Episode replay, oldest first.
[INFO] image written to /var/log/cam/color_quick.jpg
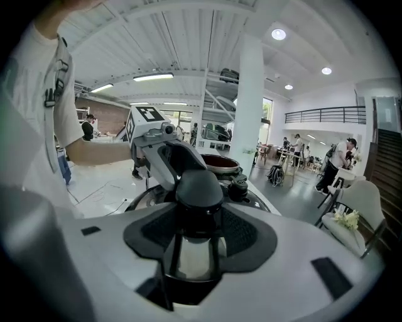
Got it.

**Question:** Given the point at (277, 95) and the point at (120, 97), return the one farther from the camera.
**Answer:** the point at (277, 95)

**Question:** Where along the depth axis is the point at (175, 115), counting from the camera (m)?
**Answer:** 5.52 m

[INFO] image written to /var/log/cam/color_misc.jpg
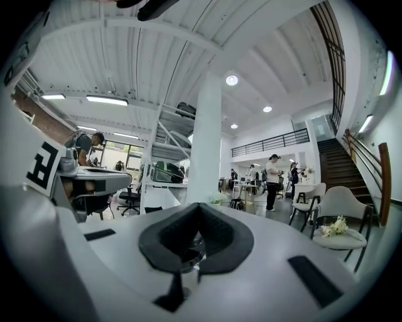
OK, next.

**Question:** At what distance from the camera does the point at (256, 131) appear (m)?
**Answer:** 6.09 m

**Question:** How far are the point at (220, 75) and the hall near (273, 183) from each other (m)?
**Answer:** 2.78 m

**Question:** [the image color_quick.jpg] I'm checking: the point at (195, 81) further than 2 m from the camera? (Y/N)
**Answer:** Y

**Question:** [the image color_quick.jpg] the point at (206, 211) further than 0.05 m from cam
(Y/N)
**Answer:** Y

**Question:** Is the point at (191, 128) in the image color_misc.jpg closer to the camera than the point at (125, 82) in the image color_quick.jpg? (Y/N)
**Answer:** Y

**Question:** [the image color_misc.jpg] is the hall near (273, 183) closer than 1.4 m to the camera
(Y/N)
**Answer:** N

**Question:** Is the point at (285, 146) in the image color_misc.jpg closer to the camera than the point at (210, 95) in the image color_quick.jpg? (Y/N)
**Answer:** N

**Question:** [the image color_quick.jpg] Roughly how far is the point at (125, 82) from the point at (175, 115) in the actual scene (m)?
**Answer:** 3.32 m

